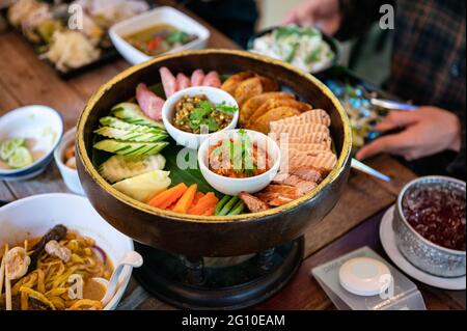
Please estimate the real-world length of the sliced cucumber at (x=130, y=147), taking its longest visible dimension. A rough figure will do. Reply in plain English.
Best guess, 75 mm.
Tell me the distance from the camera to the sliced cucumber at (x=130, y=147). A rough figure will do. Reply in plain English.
Looks like 755 mm.
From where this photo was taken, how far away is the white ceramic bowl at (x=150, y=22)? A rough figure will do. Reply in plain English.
About 1177 mm.
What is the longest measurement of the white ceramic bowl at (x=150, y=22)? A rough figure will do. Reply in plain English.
That's around 154 mm.
